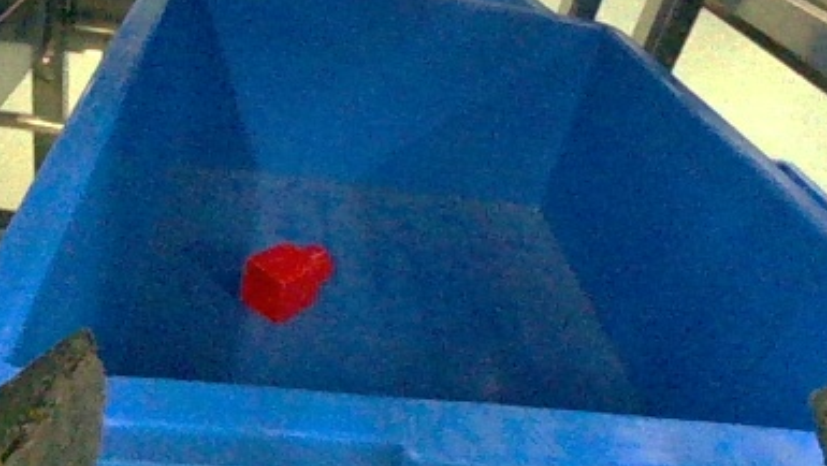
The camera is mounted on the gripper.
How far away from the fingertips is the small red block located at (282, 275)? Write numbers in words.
Four hundred thirty-two millimetres.
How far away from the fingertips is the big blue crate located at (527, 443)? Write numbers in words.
One hundred thirty-seven millimetres.
